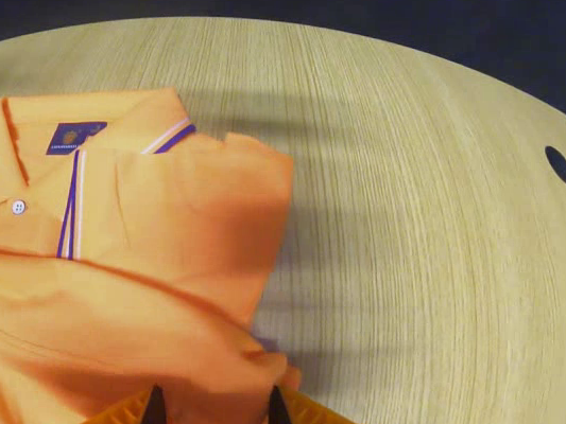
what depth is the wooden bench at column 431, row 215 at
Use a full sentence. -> The picture puts the wooden bench at column 431, row 215 at a depth of 0.215 m.
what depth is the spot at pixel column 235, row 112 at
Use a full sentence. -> The picture puts the spot at pixel column 235, row 112 at a depth of 0.231 m.
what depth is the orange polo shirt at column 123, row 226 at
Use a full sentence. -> The picture puts the orange polo shirt at column 123, row 226 at a depth of 0.163 m.
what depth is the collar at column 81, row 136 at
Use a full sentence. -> The picture puts the collar at column 81, row 136 at a depth of 0.193 m.
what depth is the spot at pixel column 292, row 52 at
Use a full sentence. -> The picture puts the spot at pixel column 292, row 52 at a depth of 0.286 m.
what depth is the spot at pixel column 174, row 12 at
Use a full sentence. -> The picture puts the spot at pixel column 174, row 12 at a depth of 0.294 m.
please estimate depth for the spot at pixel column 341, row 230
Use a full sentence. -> Measured from the camera, the spot at pixel column 341, row 230 is 0.195 m away.
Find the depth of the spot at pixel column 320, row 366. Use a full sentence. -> The distance between the camera and the spot at pixel column 320, row 366 comes out to 0.152 m.
